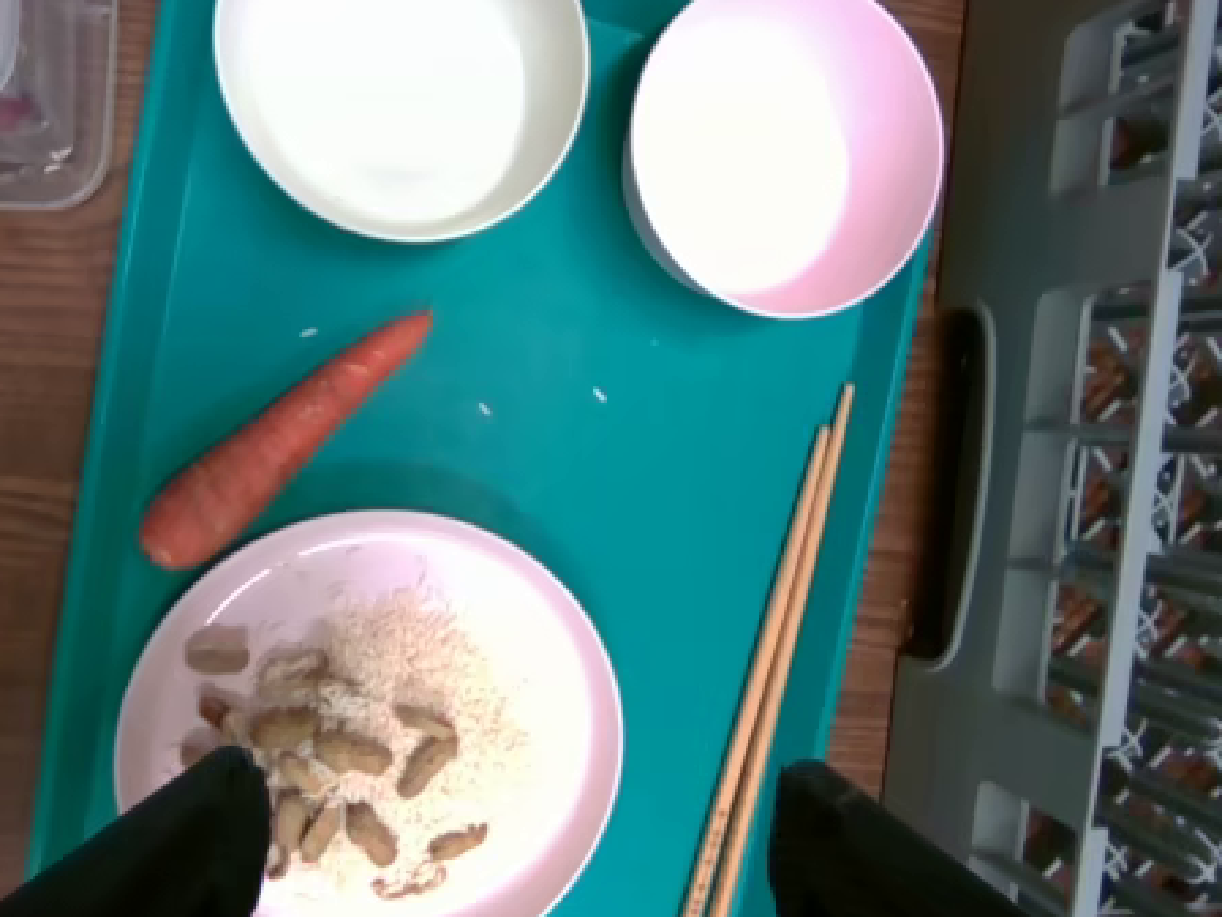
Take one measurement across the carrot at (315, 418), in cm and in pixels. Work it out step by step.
True size ≈ 12.6 cm
Opposite edges: (147, 554), (429, 328)
Apparent size = sqrt((429 - 147)^2 + (554 - 328)^2) = 361 px
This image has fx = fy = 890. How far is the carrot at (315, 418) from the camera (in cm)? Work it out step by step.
Depth = focal length * true size / apparent size = 890 * 12.6 / 361 = 31.1 cm
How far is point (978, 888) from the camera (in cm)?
6.5
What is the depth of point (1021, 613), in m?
0.336
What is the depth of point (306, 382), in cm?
31.3
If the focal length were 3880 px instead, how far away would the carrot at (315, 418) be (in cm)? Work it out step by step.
Depth = focal length * true size / apparent size = 3880 * 12.6 / 361 = 135.4 cm
